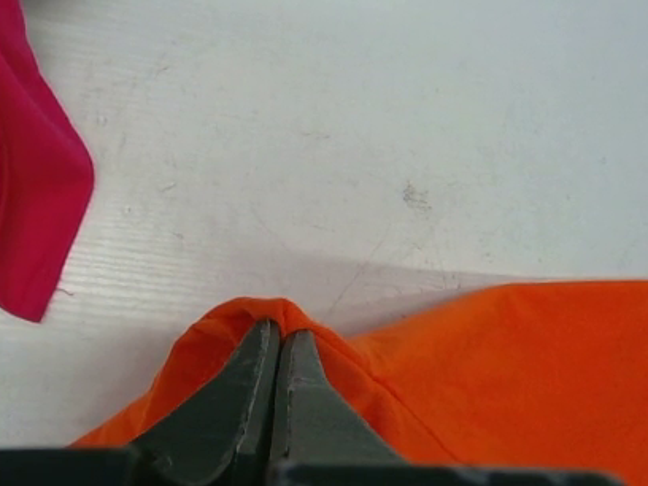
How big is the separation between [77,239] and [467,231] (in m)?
0.209

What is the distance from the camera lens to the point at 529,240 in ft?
1.224

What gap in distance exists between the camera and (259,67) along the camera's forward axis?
32.2cm

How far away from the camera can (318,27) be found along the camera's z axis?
337mm

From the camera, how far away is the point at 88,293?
0.915 ft

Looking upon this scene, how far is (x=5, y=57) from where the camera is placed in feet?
0.769

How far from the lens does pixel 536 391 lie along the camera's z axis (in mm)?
353

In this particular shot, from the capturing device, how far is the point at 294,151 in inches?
12.77

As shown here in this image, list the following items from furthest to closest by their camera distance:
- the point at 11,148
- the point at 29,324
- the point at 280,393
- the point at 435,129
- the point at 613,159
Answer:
1. the point at 613,159
2. the point at 435,129
3. the point at 29,324
4. the point at 11,148
5. the point at 280,393

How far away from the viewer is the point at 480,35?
37.7 cm

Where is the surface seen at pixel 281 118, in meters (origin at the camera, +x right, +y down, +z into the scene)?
(-0.022, -0.064, 0.324)

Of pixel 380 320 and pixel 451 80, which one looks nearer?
pixel 380 320

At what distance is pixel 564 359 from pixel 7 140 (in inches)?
12.22

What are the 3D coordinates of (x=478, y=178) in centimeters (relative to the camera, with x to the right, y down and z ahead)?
(8.9, -3.7, 36.5)

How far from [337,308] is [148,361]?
98mm

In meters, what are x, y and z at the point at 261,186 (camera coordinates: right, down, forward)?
(-0.032, -0.028, 0.316)

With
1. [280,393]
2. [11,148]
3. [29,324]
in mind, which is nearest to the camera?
[280,393]

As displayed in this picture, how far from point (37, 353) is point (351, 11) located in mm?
237

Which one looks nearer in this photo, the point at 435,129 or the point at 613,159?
the point at 435,129

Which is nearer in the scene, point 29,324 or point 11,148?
point 11,148

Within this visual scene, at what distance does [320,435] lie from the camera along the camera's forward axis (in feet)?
0.268

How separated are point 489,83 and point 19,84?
0.257 metres

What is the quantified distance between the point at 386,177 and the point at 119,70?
0.480ft
